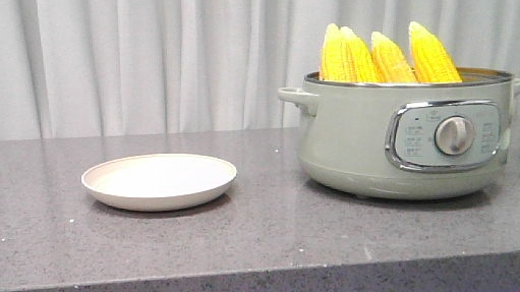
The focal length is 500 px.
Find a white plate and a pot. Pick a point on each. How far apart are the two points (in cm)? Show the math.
White plate: at (156, 181), depth ≈ 68.6 cm
Pot: at (378, 140), depth ≈ 54.9 cm
Difference in the image plane ≈ 25.5 cm
Depth difference = 68.6 − 54.9 = 13.7 cm
Distance = √(difference in the image plane² + depth difference²) = √(25.5² + 13.7²) = 28.9 cm
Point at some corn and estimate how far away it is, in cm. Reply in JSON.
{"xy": [431, 61], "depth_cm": 66.5}
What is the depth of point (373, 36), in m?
0.736
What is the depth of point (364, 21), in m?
1.025
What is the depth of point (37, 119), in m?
1.015
